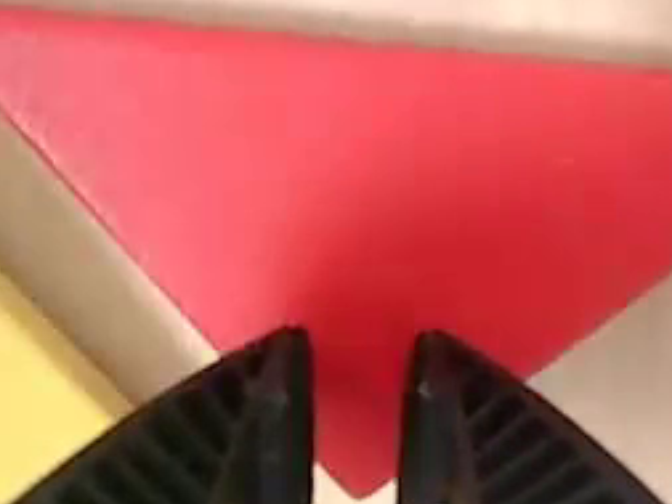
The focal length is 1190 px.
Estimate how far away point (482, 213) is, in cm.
12.0
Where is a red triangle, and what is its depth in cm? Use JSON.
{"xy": [367, 194], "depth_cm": 11.9}
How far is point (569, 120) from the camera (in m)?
0.118
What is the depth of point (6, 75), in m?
0.117
